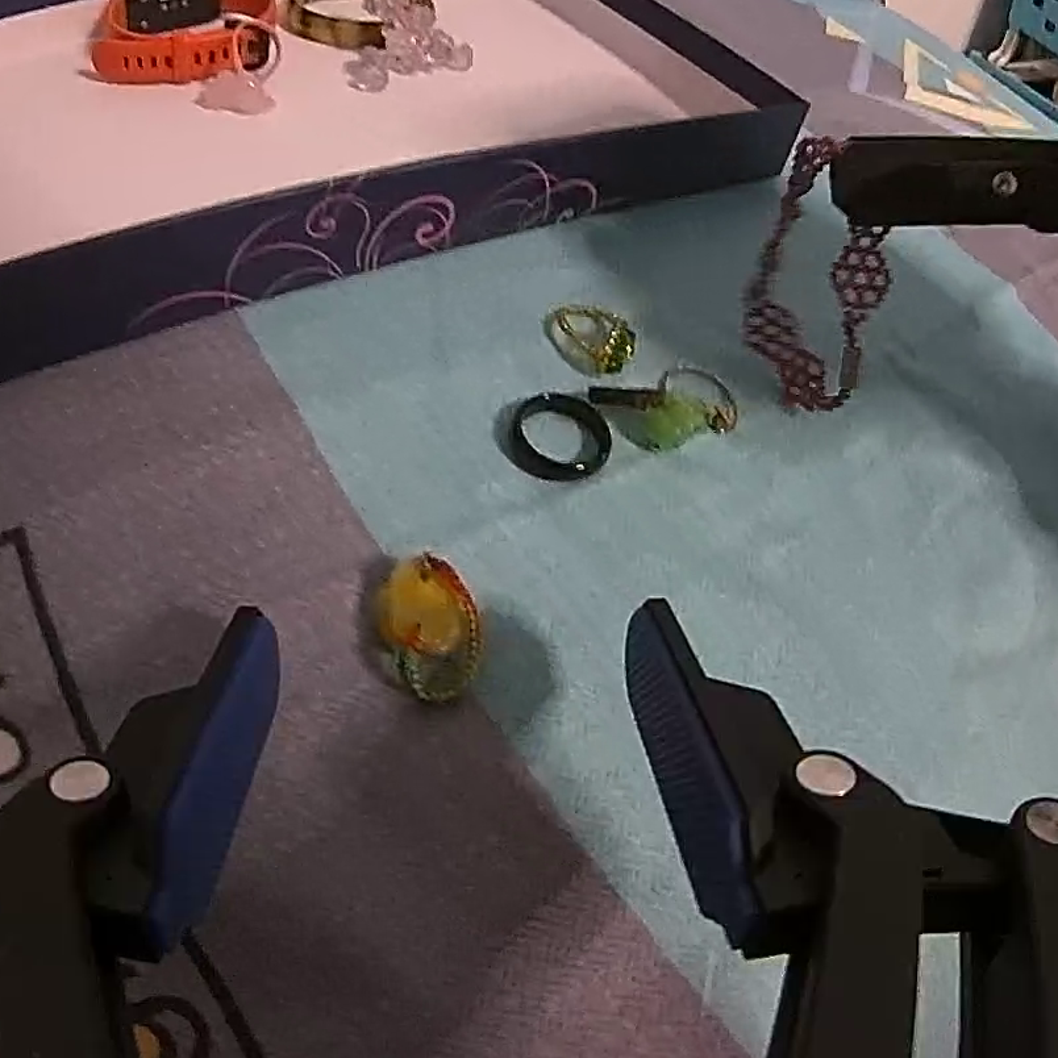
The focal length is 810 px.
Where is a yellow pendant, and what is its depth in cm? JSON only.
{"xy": [425, 629], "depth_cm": 13.3}
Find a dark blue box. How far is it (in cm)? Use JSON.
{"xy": [311, 237], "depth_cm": 18.3}
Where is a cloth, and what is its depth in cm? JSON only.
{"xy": [807, 302], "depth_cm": 22.3}
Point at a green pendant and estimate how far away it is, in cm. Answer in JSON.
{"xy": [674, 415], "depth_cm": 17.7}
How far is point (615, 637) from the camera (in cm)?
14.6
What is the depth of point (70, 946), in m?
0.051
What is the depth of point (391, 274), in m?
0.204
